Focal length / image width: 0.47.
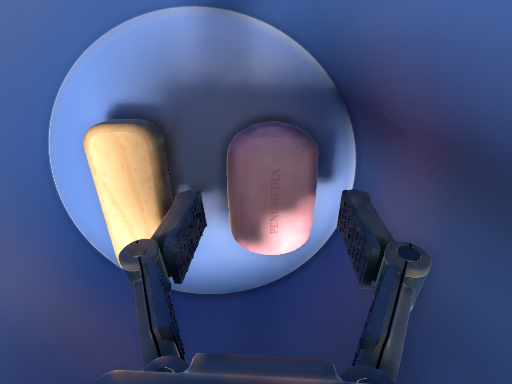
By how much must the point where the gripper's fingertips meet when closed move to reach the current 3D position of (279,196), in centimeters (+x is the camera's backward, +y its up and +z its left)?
(-1.1, 1.0, -0.6)

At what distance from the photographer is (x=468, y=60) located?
0.233 feet

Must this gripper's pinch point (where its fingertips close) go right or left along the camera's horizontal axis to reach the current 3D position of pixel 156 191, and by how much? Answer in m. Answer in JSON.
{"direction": "left", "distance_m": 0.062}

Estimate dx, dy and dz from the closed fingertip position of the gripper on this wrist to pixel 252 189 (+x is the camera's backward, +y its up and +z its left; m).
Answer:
(-0.010, 0.014, 0.010)

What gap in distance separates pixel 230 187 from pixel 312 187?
0.049 m

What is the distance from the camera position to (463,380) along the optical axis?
10.0 cm

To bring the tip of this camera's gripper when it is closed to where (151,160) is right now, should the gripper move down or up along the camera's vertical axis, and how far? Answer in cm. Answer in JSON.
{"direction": "up", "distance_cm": 2.9}

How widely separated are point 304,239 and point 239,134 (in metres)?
0.078

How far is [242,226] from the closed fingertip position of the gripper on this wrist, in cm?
2.9

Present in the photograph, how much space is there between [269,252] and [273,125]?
82 millimetres

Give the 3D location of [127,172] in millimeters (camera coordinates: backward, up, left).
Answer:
(-130, 10, 67)

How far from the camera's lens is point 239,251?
0.650 ft

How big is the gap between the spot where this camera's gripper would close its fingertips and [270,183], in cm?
2.0

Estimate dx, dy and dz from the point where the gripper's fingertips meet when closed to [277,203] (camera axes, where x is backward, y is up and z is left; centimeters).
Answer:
(-1.3, 0.6, -0.5)

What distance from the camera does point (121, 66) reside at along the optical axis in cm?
14.0

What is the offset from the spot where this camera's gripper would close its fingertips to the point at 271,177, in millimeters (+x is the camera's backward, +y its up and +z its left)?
(-6, 21, -1)

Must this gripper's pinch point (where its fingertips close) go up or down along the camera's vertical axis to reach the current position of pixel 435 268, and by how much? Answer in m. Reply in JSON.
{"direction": "down", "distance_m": 0.023}

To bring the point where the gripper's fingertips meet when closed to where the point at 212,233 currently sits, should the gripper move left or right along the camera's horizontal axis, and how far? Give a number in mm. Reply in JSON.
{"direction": "left", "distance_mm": 41}

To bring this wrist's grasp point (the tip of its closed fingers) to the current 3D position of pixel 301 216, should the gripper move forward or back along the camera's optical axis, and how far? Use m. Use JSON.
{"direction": "forward", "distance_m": 0.018}

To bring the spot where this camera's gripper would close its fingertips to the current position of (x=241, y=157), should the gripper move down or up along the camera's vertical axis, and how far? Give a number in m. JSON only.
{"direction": "up", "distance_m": 0.032}
